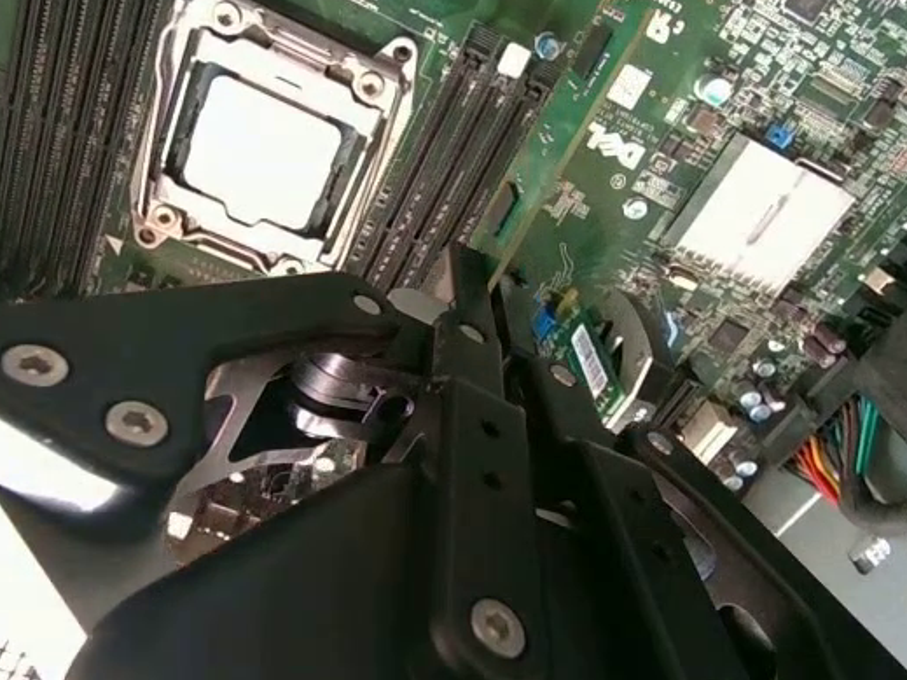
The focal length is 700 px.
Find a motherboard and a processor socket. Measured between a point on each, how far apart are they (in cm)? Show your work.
Motherboard: pixel (694, 116), depth ≈ 21.9 cm
Processor socket: pixel (271, 142), depth ≈ 22.0 cm
Offset in the image plane ≈ 13.5 cm
Depth offset = 22.0 - 21.9 = 0.1 cm
Straight-line distance = √(offset in the image plane² + depth offset²) = √(13.5² + 0.1²) = 13.5 cm
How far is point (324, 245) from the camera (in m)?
0.240
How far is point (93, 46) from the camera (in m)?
0.210
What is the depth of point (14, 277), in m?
0.245
